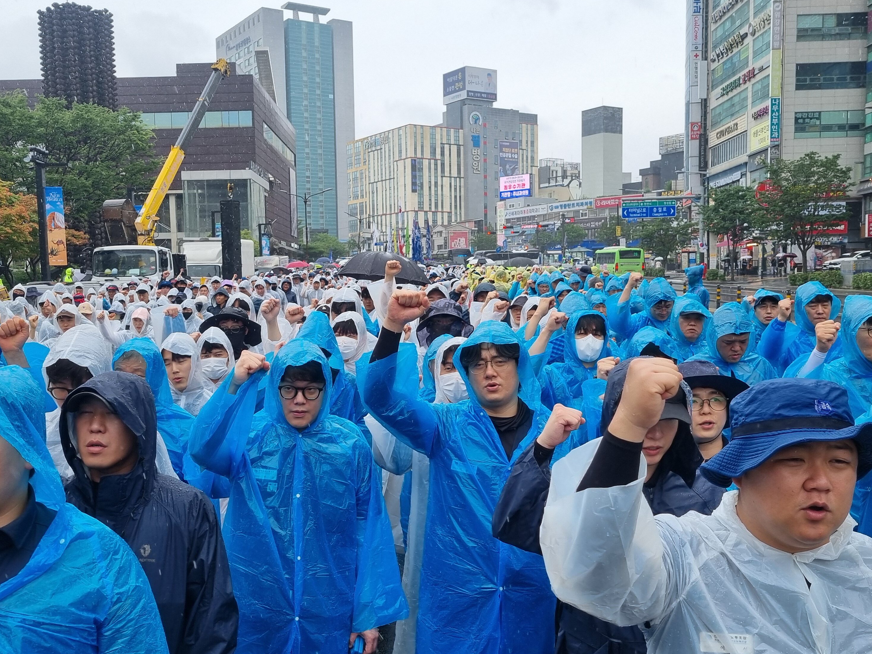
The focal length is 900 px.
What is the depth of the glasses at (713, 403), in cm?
300.8
